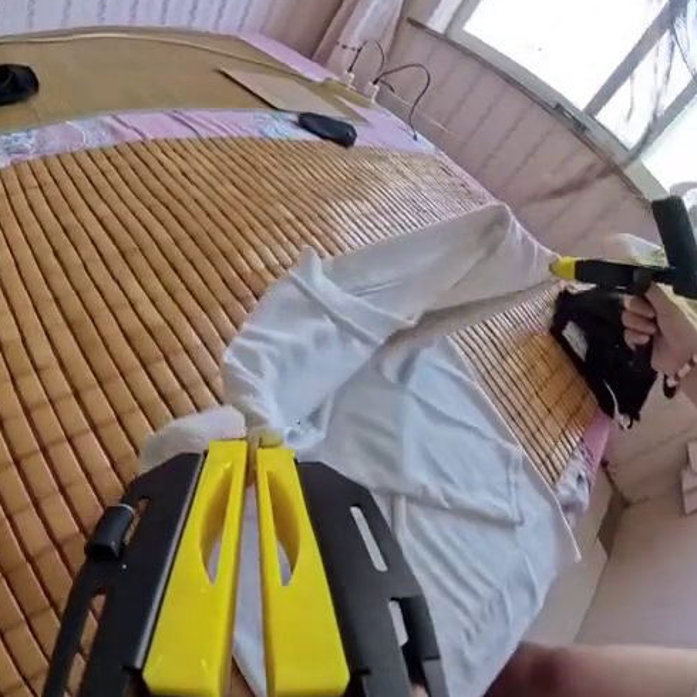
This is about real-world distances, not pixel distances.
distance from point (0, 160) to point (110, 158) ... 20.0 cm.
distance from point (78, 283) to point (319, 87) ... 136.5 cm.
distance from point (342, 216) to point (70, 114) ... 62.3 cm.
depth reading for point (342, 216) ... 78.9 cm.
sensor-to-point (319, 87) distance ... 140.1 cm.
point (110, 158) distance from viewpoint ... 60.2 cm.
